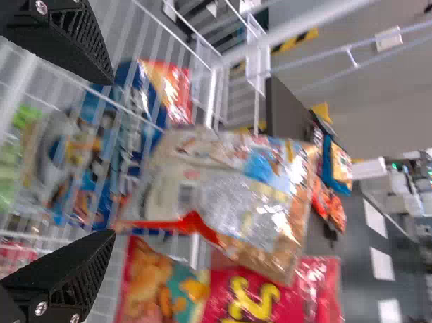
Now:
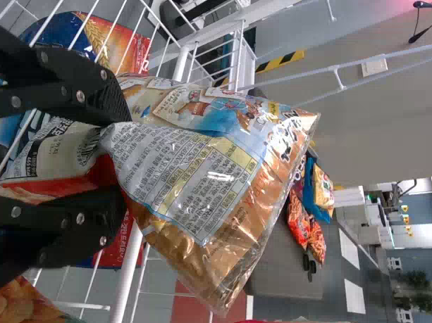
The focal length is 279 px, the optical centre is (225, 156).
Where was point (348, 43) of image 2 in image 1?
[362, 18]
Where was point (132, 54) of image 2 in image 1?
[178, 86]
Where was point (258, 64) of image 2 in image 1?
[273, 47]
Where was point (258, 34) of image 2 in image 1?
[271, 14]
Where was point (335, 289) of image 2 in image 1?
[360, 257]
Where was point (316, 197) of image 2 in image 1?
[334, 172]
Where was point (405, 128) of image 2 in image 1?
[421, 100]
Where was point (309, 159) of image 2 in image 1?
[326, 137]
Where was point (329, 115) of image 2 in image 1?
[344, 92]
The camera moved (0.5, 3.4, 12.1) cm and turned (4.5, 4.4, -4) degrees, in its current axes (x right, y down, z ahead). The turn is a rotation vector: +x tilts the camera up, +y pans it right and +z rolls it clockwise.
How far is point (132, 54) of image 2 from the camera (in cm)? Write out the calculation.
Match in image 1: (178, 86)
Lens distortion: small
Corrected for the turn = (178, 86) rotated by (-4.5, -4.4, 4) degrees = (161, 104)
Parallax in y = 104 − 54 = 50 px
Pixels from centre = 104 − 156 = -52 px
Depth = (focal length × move down − pixels from centre × move ahead) ÷ parallax = (279 × 3.4 − (-52) × 12.1) ÷ 50 = (948.6 − (-629.2)) ÷ 50 = 1577.8 ÷ 50 = 31.6 cm
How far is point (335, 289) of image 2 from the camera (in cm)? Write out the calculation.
Match in image 1: (360, 257)
Lens distortion: small
Corrected for the turn = (360, 257) rotated by (-4.5, -4.4, 4) degrees = (330, 287)
Parallax in x = 330 − 335 = -5 px, too small to triangulate
Depth ≈ 411.1 cm
